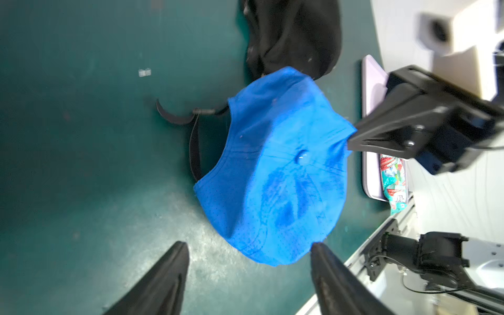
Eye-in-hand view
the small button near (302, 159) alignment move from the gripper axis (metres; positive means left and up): -0.041, 0.022
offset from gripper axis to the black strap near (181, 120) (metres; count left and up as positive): 0.077, 0.027
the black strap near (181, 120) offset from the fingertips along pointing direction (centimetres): 13.3
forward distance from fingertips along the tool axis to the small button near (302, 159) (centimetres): 5.8
